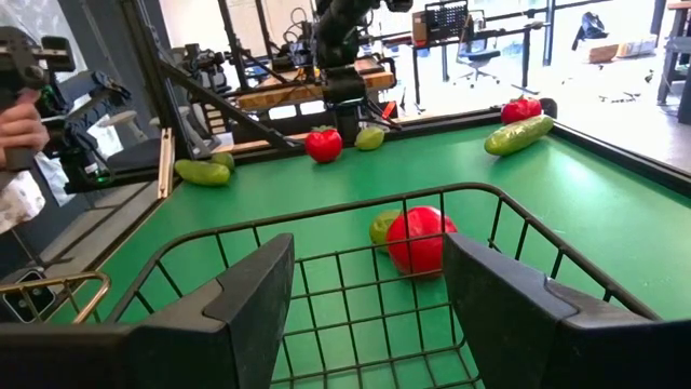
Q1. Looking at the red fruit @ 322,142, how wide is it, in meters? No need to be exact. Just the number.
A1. 0.07

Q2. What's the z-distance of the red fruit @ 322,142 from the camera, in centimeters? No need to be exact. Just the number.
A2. 65

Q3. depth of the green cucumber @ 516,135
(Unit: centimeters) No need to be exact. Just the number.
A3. 57

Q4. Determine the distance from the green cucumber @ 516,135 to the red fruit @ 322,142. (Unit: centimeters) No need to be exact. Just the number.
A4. 33

